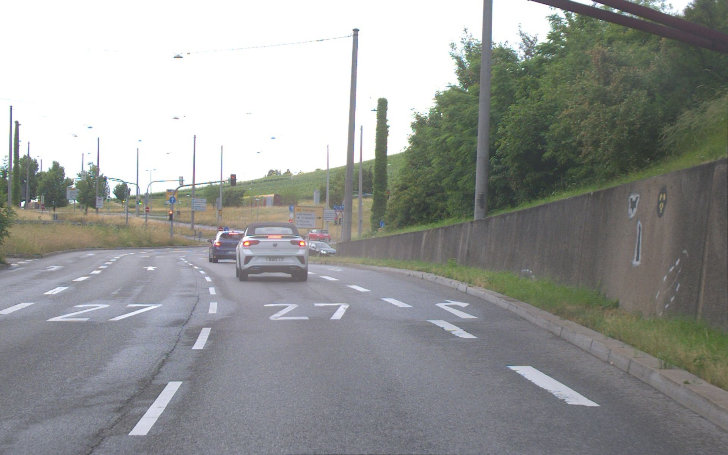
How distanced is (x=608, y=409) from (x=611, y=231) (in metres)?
11.9

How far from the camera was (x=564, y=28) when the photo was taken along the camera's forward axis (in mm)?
39396

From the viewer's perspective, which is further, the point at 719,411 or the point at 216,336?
the point at 216,336

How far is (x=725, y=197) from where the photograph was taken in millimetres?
15576

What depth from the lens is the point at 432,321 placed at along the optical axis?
1896 cm

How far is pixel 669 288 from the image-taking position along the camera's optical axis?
17548 mm

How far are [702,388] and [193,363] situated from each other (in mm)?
5432

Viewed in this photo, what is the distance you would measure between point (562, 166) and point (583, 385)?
2427 centimetres

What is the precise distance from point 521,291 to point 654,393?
11969mm

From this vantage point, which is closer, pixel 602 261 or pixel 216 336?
pixel 216 336

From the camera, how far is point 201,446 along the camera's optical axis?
28.3 ft

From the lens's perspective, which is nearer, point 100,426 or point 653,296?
point 100,426

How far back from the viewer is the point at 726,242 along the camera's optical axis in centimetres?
1530

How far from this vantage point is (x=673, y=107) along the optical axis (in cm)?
2769

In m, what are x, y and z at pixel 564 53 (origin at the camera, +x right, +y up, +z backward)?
(6.16, 5.10, -39.40)

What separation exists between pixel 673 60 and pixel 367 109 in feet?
131

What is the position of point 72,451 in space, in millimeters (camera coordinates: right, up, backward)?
(-1879, -1478, -8450)

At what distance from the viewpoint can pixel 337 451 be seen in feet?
27.7

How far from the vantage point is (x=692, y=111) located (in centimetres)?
2762

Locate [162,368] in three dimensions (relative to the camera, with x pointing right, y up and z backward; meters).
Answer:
(-2.00, -1.45, -13.04)

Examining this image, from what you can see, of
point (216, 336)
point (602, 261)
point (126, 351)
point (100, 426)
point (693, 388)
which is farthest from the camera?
point (602, 261)

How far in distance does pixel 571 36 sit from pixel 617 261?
65.5 ft

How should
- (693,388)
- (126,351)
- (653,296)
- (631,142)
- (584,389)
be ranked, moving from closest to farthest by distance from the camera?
(693,388) < (584,389) < (126,351) < (653,296) < (631,142)
